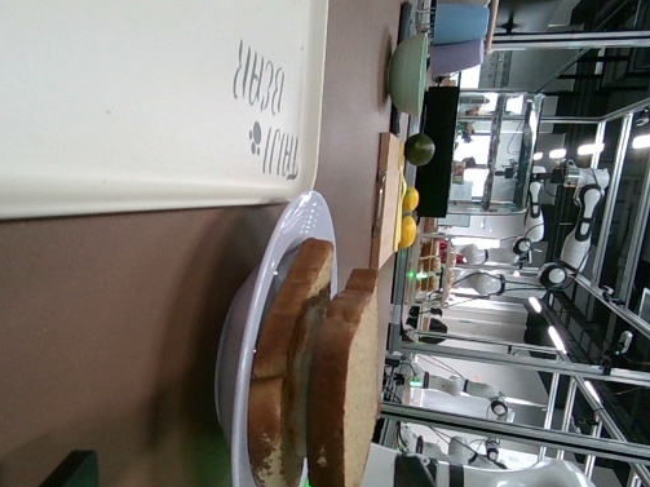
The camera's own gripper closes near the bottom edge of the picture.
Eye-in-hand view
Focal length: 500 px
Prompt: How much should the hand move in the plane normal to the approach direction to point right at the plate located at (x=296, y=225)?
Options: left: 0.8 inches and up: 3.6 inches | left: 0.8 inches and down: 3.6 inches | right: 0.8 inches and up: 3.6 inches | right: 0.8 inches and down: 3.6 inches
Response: right: 0.8 inches and up: 3.6 inches

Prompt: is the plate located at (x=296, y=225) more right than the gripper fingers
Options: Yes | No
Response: Yes

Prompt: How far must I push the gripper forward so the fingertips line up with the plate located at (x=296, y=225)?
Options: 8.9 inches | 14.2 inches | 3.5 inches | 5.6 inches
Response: 5.6 inches

